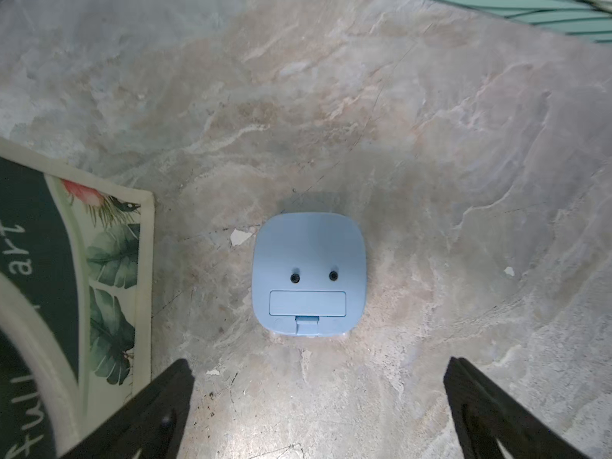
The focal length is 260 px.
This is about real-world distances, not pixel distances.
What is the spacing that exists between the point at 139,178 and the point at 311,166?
6.93 inches

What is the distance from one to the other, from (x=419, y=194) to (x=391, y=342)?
0.430 feet

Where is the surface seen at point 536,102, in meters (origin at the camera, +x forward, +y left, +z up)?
(0.258, -0.241, 0.124)

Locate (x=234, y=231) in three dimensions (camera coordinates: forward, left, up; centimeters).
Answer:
(25.1, 6.8, -0.2)

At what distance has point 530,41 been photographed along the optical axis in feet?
0.897

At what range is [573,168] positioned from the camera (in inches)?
9.51

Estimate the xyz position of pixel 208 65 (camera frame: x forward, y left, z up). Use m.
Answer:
(0.291, 0.109, 0.172)

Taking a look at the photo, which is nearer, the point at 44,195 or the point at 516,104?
the point at 44,195

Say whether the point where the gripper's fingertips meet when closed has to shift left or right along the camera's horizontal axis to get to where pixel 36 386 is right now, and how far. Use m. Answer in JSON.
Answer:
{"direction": "left", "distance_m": 0.133}

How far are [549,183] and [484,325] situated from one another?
0.145 m

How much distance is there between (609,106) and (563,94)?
4.7cm

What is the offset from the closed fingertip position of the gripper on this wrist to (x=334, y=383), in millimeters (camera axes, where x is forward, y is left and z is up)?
(124, -21, -72)

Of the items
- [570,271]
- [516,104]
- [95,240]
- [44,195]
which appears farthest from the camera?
[516,104]

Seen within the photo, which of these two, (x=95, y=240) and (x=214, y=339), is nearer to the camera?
(x=95, y=240)

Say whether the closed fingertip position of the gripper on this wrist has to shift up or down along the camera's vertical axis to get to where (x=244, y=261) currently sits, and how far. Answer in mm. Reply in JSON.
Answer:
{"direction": "up", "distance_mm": 22}

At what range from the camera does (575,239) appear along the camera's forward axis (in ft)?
0.751

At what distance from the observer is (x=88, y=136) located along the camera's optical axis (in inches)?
11.11

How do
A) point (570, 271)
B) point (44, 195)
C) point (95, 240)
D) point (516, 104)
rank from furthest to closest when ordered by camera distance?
point (516, 104), point (570, 271), point (95, 240), point (44, 195)

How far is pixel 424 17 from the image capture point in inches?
11.28

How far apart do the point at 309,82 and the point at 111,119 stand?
21.8cm

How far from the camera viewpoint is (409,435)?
0.207 metres

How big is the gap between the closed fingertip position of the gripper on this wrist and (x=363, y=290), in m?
0.109

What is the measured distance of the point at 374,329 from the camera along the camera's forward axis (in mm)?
226

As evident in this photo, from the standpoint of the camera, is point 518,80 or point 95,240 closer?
point 95,240

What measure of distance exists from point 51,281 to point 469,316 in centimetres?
30.1

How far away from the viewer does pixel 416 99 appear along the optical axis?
0.266 metres

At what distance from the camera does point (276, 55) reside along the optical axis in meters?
0.288
